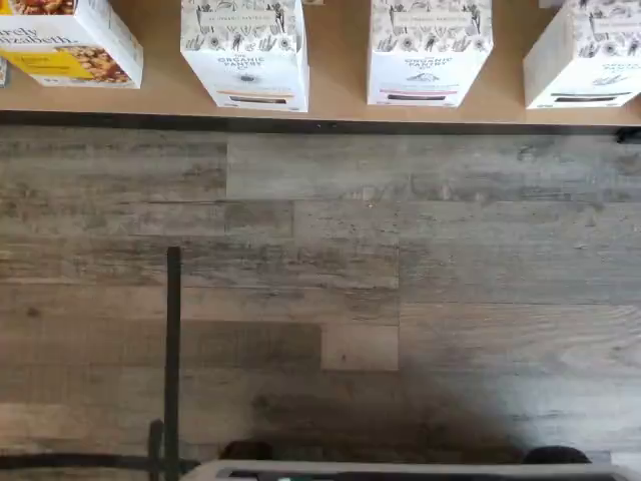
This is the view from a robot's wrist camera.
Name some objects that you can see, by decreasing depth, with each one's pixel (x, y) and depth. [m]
yellow and white box: [54, 42], 0.663 m
white cardboard box: [252, 54], 0.622 m
white cardboard box: [422, 52], 0.614 m
white cardboard box: [589, 54], 0.605 m

